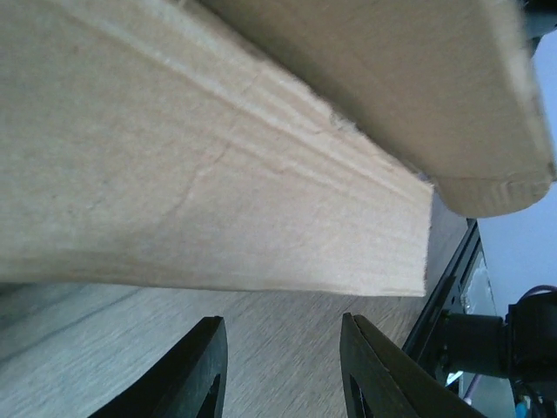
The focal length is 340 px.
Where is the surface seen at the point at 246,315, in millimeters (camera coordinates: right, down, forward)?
(-20, 57, 189)

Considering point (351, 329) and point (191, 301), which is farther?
point (191, 301)

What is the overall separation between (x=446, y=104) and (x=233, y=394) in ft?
0.544

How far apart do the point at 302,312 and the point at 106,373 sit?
4.89 inches

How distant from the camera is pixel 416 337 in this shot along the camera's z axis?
0.355 metres

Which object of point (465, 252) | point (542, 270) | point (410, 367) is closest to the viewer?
point (410, 367)

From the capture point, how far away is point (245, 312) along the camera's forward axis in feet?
0.619

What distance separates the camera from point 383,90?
121 millimetres

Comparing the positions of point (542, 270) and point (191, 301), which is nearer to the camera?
point (191, 301)

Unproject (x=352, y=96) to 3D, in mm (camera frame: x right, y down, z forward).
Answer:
(26, -43, 127)

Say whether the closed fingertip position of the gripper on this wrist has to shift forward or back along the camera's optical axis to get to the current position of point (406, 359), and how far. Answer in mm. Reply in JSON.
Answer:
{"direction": "back", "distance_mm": 29}

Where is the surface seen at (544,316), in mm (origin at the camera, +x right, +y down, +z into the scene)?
(247, 99, 318)

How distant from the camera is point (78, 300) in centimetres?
12.7

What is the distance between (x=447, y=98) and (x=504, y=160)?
0.130 feet

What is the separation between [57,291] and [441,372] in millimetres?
375

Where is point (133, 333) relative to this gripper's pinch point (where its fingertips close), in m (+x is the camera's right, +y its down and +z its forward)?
(-0.063, 0.016, 0.046)

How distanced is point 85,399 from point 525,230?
0.681 meters

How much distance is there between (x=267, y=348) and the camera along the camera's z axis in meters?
0.198

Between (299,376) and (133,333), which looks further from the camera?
(299,376)

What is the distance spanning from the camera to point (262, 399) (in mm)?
190

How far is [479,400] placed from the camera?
48.8 centimetres

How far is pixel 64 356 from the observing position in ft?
0.400

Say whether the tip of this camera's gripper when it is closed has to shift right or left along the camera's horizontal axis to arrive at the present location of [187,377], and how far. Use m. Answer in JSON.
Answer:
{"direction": "left", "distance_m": 0.018}

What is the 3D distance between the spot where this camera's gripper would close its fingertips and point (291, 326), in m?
0.127

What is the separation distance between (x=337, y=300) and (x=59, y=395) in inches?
7.23

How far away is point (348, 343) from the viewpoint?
8.9 centimetres

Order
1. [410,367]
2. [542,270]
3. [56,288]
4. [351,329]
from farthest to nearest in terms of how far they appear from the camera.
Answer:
[542,270] → [56,288] → [351,329] → [410,367]
